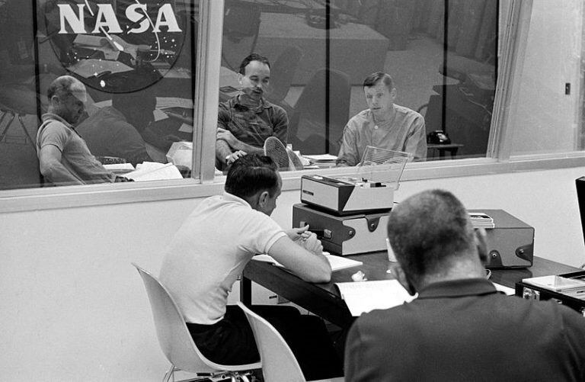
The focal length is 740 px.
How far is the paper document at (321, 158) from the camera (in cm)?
464.8
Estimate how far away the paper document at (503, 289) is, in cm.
280.7
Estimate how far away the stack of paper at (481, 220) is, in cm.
315.8
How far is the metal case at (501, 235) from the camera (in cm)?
312.5
